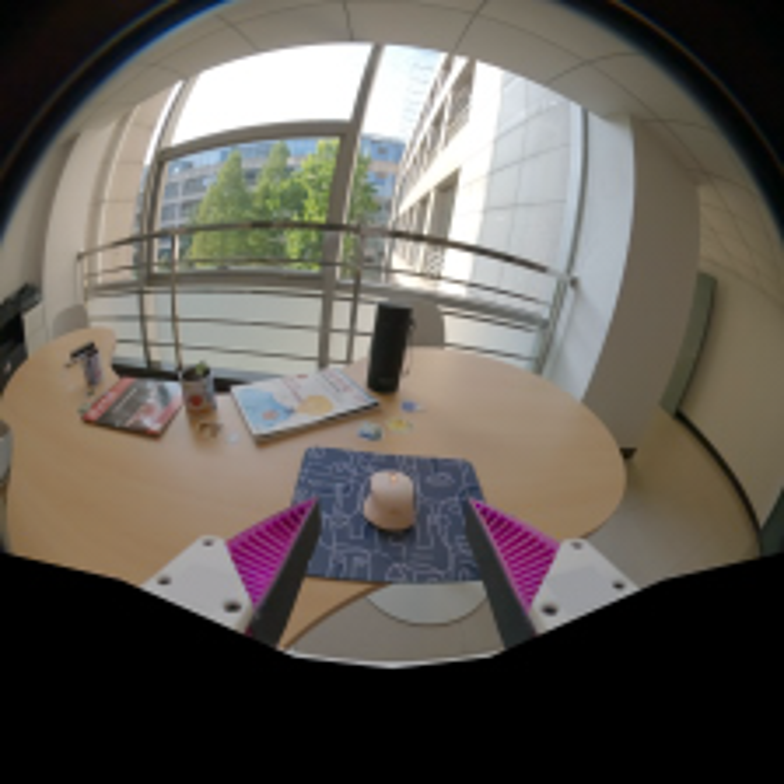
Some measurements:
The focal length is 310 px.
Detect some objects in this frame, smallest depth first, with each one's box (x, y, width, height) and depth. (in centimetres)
1. dark blue placemat: [290, 448, 193, 136]; 38.0 cm
2. pen holder cup: [178, 368, 39, 45]; 51.0 cm
3. black cylindrical speaker: [368, 301, 45, 91]; 67.8 cm

